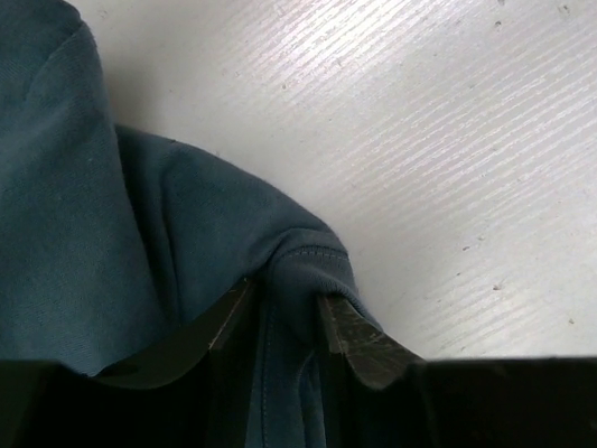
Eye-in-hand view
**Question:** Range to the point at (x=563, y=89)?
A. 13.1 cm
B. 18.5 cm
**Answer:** A

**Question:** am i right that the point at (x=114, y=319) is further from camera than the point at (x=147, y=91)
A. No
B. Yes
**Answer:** A

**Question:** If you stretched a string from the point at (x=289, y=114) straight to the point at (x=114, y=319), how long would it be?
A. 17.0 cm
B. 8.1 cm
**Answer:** B

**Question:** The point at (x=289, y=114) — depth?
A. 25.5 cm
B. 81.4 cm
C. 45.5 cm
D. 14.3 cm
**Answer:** D

